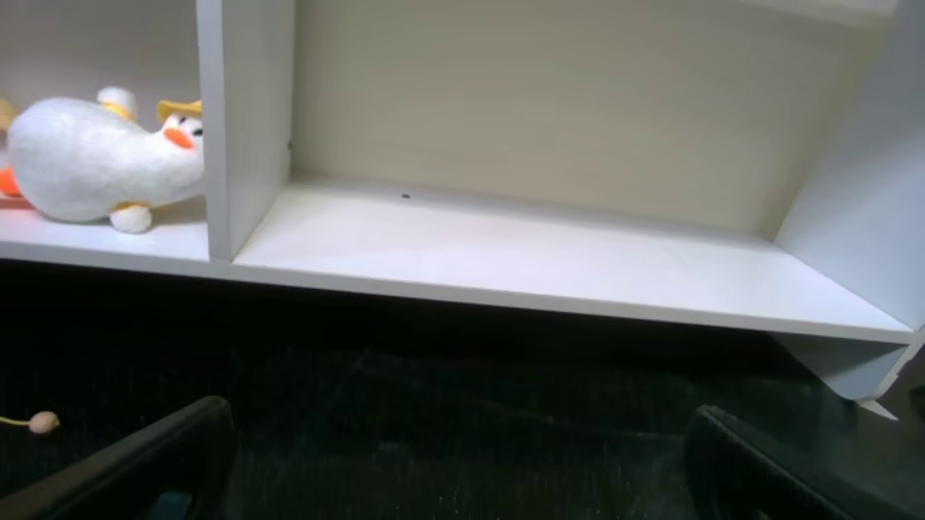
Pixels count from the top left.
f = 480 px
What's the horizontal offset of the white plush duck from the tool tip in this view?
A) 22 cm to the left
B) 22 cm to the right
A)
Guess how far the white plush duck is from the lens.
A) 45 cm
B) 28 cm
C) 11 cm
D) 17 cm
B)
